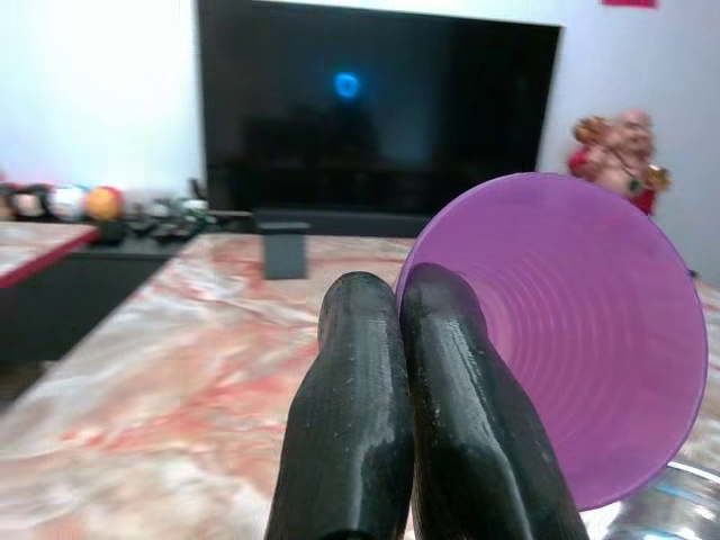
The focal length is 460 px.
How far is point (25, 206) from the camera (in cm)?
143.0
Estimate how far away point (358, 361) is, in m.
0.07
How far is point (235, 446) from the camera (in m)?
0.34
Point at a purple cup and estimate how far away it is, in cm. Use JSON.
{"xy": [583, 287], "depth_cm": 13.3}
